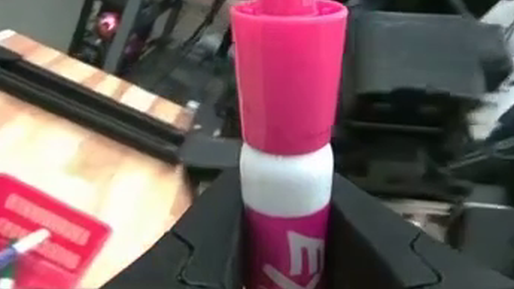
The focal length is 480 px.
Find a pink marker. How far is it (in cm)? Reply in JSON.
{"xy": [286, 24], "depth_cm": 7.0}
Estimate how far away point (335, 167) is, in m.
0.213
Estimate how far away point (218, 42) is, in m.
3.425
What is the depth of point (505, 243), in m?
0.187
